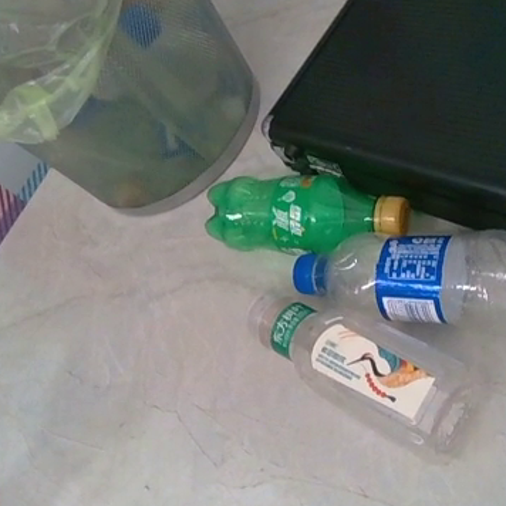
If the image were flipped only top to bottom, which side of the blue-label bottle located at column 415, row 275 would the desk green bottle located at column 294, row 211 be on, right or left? Left
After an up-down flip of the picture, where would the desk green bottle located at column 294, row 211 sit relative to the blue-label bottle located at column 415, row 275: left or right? Left
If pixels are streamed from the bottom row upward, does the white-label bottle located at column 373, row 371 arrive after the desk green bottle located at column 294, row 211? No
